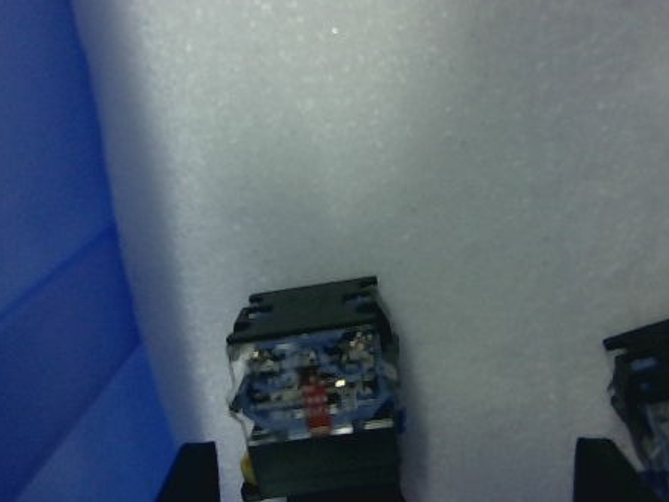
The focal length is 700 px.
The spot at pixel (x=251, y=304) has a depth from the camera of 0.197 meters.
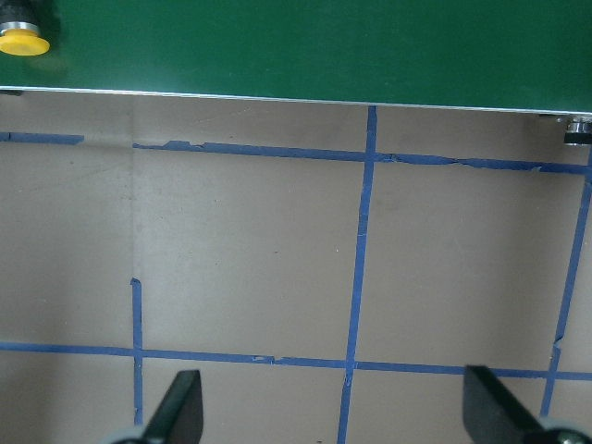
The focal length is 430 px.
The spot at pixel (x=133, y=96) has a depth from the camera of 0.441 meters.
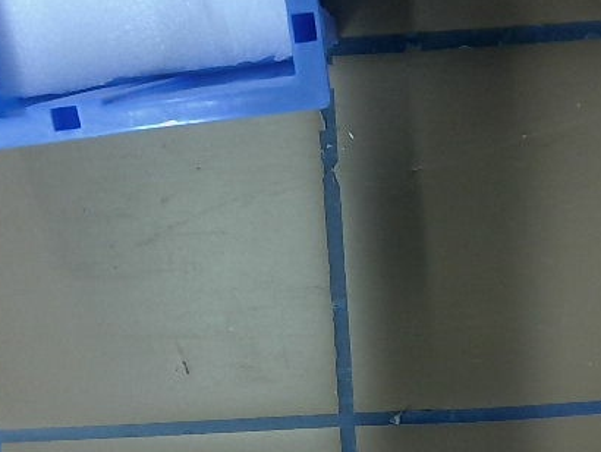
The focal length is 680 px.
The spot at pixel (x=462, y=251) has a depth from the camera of 0.411 meters.
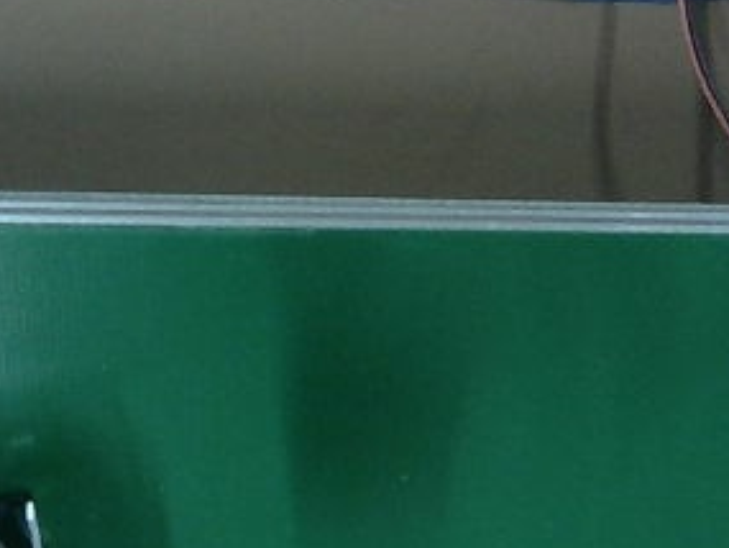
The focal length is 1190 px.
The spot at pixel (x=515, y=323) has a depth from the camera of 0.178 meters.
